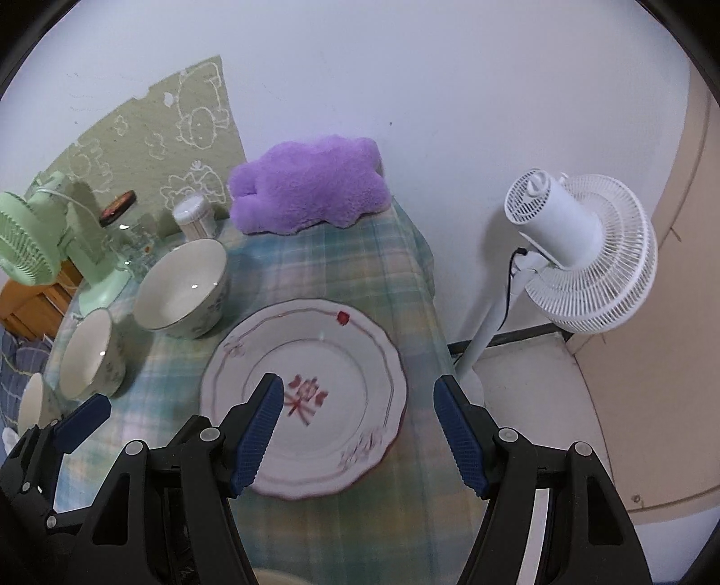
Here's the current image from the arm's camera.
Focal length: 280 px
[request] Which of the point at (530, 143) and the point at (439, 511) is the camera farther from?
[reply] The point at (530, 143) sits farther back.
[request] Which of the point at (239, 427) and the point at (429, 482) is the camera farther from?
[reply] The point at (429, 482) sits farther back.
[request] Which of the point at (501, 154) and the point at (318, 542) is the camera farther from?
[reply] The point at (501, 154) sits farther back.
